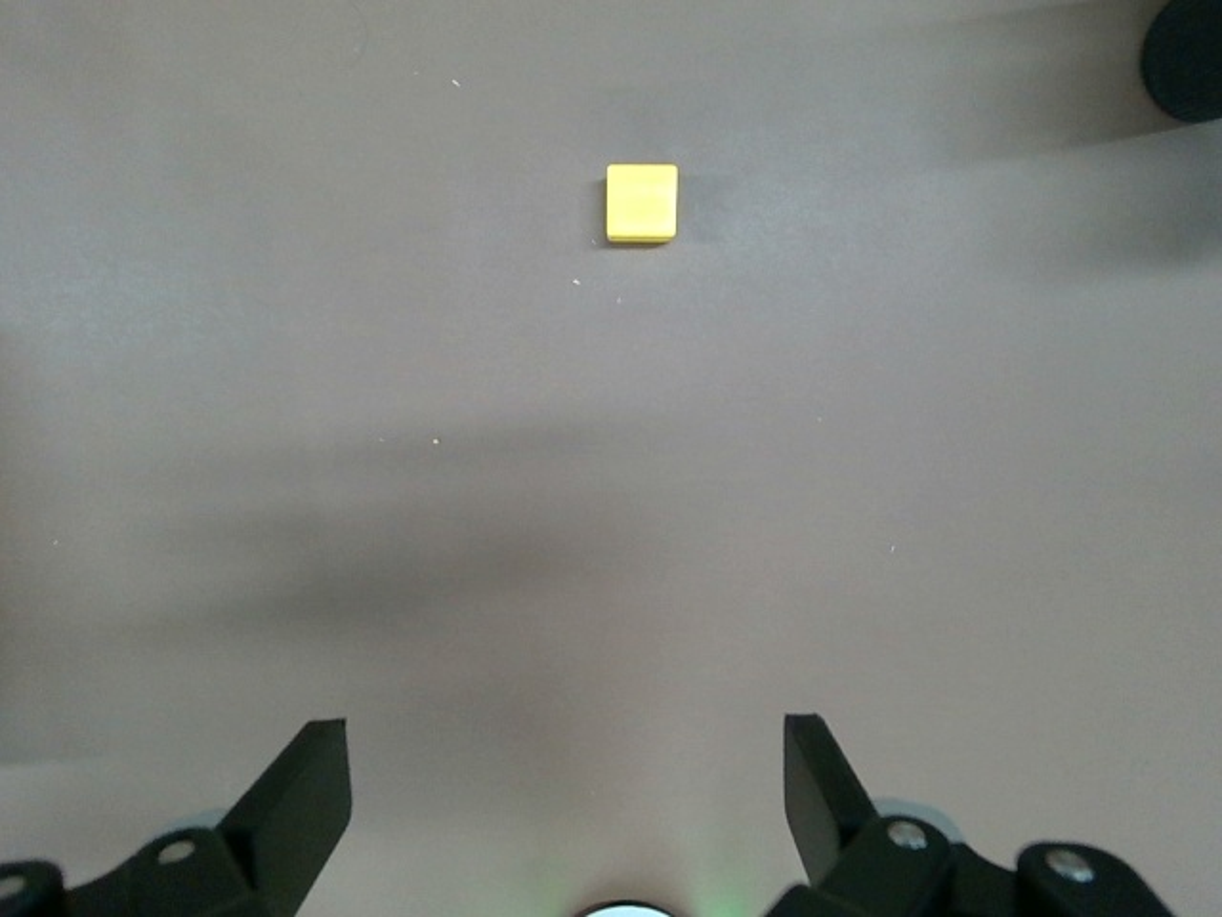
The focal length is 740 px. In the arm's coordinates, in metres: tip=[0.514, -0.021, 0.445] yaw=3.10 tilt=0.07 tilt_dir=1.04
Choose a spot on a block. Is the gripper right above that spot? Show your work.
Block: at (642, 203)
Going straight down, the gripper lands at: (616, 435)
Offset right in the image ≈ 0.023 m
Offset up in the image ≈ 0.174 m
Image right, in the arm's axes = (cos(yaw), sin(yaw)) = (cos(3.10), sin(3.10)) = (-0.999, 0.042)
Image up, in the arm's axes = (-sin(yaw), cos(yaw)) = (-0.042, -0.999)
Move = offset right × image right + offset up × image up = 0.023 × (-0.999, 0.042) + 0.174 × (-0.042, -0.999) = (-0.030, -0.173) m
New position = tip + move = (0.514, -0.021) + (-0.030, -0.173) = (0.484, -0.194) m
Length of the move = √((-0.030)² + (-0.173)²) = 0.176 m
Lined up (within 0.02 m)? 0.176 ≥ 0.02, so no
